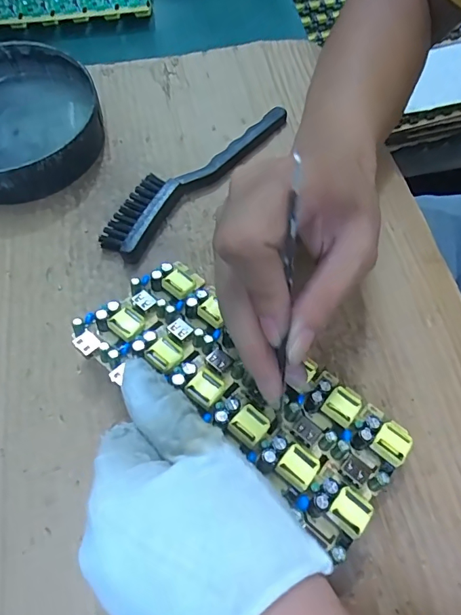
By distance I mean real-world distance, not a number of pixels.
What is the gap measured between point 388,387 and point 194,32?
1.339 ft

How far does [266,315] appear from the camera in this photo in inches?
7.16

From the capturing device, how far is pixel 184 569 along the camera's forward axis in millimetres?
147

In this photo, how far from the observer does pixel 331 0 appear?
80.3cm

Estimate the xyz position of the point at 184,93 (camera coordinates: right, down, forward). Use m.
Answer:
(-0.039, -0.181, 0.364)

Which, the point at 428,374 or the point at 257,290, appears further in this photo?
the point at 428,374

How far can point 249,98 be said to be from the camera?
351 millimetres

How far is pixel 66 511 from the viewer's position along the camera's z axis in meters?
0.223

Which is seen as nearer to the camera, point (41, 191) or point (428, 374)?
point (428, 374)

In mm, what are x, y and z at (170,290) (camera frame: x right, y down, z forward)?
(-37, -10, 266)

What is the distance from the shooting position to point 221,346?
25.4 cm

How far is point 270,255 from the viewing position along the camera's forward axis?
6.52 inches

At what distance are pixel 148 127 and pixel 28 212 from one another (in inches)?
4.54

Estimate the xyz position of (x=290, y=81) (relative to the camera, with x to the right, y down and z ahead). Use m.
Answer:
(0.050, -0.187, 0.357)

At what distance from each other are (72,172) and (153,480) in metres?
0.242

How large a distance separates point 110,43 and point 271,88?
18.3 cm

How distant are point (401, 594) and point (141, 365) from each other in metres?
0.165

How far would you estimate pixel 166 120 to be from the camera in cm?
34.9

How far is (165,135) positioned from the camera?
343mm

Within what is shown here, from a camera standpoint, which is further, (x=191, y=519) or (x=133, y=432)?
(x=133, y=432)

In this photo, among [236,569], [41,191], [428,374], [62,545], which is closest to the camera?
[236,569]

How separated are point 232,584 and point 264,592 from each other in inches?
0.42

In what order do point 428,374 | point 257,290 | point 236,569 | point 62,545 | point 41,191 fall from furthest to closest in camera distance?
point 41,191 → point 428,374 → point 62,545 → point 257,290 → point 236,569
